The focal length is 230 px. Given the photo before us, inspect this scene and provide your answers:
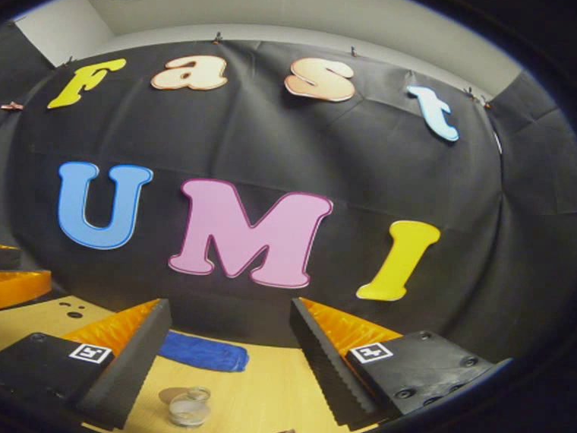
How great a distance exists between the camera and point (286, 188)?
57.7cm

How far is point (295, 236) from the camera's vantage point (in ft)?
1.93

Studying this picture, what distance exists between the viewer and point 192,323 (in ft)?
1.94

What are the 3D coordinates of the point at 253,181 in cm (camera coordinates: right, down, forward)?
(-8.5, -9.8, 56.5)

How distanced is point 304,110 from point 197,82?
0.32 meters

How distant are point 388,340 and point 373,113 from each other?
678mm

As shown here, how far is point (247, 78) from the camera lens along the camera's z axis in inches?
21.23

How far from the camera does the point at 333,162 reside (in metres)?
0.59

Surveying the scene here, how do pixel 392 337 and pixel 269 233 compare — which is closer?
pixel 392 337

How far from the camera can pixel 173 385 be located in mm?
361

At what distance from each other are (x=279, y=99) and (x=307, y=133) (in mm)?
135

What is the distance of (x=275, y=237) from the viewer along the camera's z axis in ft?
1.91

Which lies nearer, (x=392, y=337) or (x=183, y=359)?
(x=392, y=337)

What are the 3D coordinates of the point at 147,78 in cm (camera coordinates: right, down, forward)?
(-40.0, -52.2, 49.1)

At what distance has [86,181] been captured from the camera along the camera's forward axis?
0.49m

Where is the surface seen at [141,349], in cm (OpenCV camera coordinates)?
(-6.1, 6.9, 7.0)

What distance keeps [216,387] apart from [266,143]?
0.75 metres

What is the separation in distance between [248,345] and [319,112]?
85.1cm

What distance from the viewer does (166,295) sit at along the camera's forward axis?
1.864 feet

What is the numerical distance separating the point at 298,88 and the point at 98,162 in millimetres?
652
